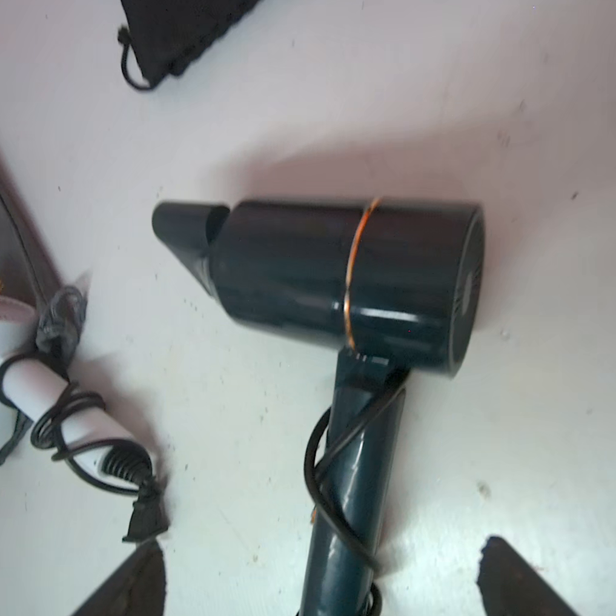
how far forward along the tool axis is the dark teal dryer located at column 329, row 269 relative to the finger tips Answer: 95 millimetres
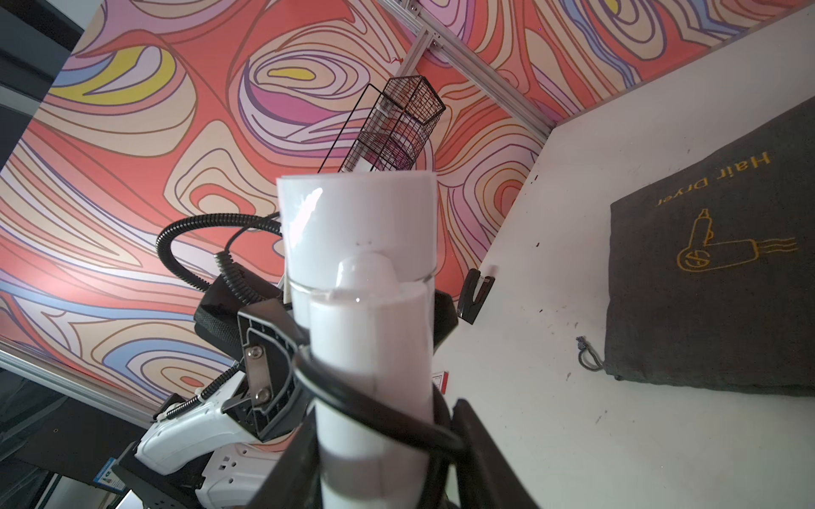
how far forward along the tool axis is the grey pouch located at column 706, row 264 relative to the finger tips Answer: 187 millimetres
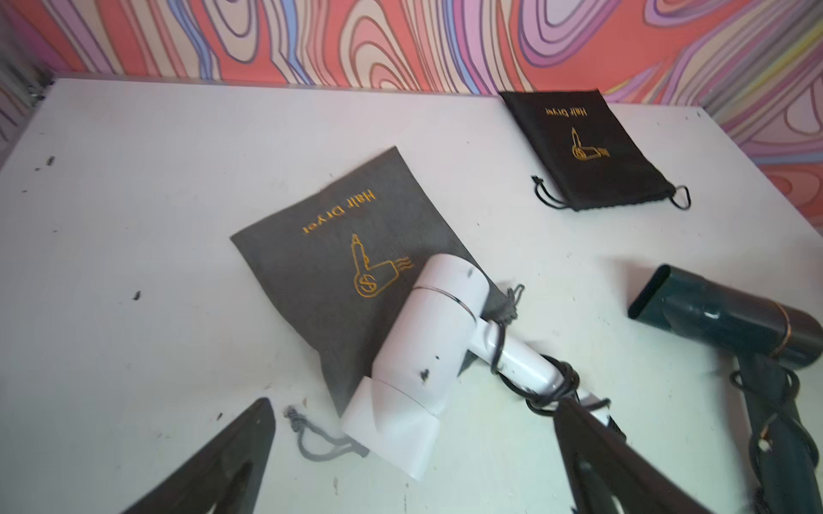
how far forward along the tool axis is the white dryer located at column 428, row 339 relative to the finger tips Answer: 106 millimetres
